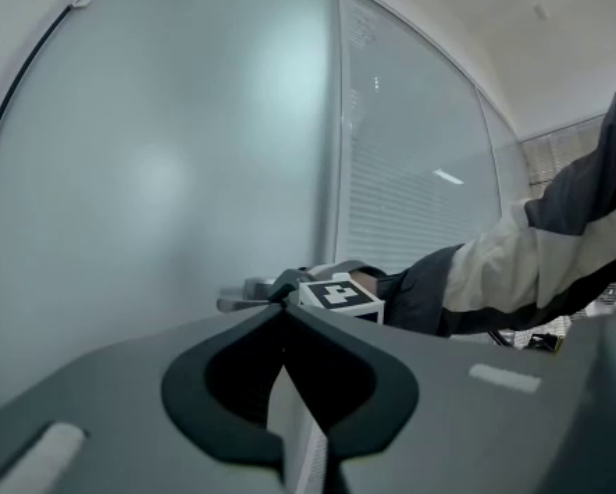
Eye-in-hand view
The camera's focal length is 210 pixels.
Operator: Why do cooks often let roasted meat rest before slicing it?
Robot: Resting helps the meat keep more of its juices when it is cut.
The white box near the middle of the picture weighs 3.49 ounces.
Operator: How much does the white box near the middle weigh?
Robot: 3.49 ounces
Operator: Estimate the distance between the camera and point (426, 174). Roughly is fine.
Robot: 69 cm
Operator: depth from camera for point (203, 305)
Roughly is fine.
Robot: 41 cm
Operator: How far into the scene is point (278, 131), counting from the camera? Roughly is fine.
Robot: 45 cm
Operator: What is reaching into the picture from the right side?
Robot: An arm in a long sleeve
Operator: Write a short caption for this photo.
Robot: A dark gripper points toward a large pale panel while a person's arm reaches in from the side.
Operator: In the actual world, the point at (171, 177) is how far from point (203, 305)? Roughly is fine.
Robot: 28 cm
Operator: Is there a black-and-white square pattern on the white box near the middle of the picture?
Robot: Yes, the white box has a black-and-white square pattern on it.
